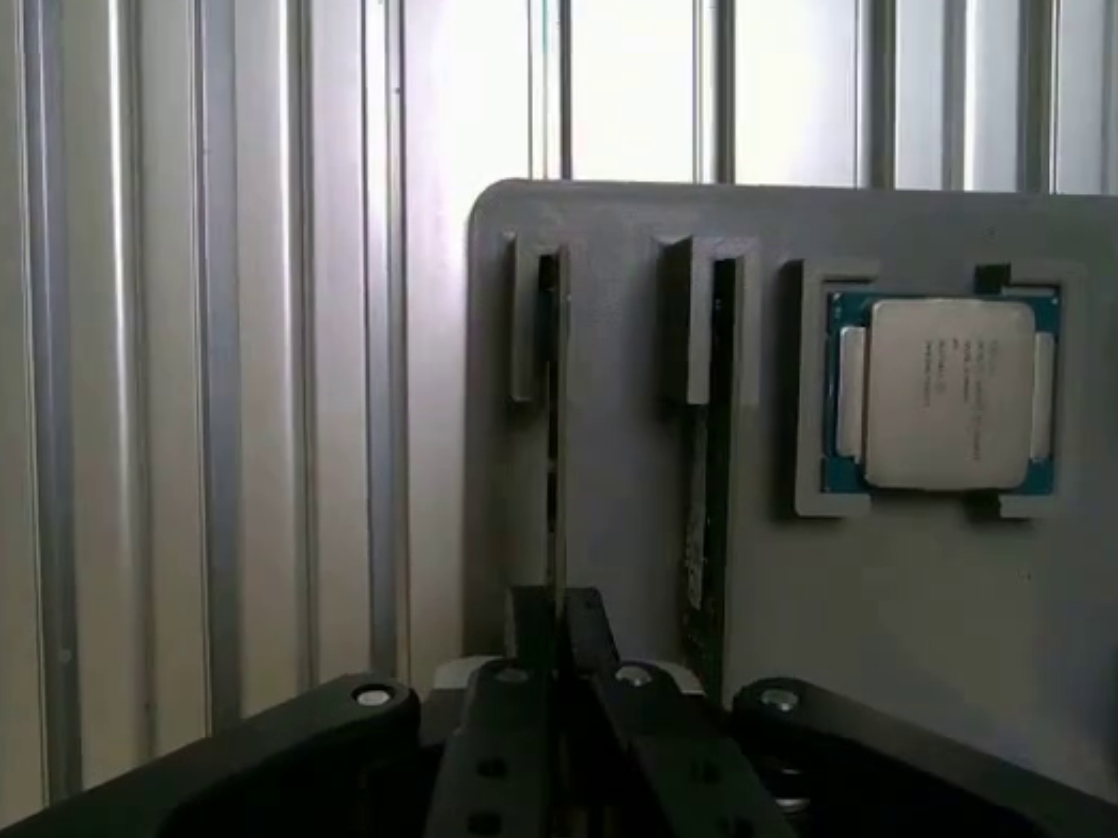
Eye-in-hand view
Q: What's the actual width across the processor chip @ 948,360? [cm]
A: The processor chip @ 948,360: about 3.8 cm.
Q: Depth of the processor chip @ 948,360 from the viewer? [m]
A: Its depth is about 0.183 m.
